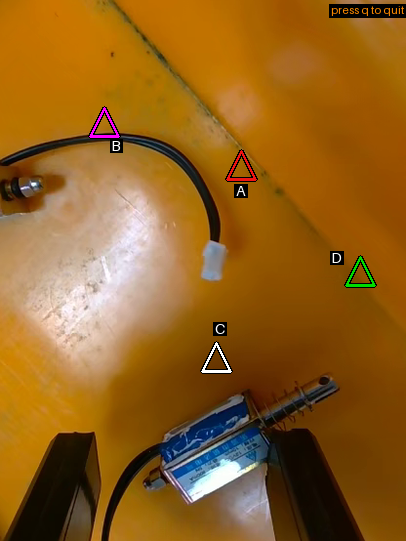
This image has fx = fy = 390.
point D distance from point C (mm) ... 48
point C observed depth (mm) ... 116
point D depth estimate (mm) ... 110
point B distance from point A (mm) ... 40
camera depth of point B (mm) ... 105
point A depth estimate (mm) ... 107
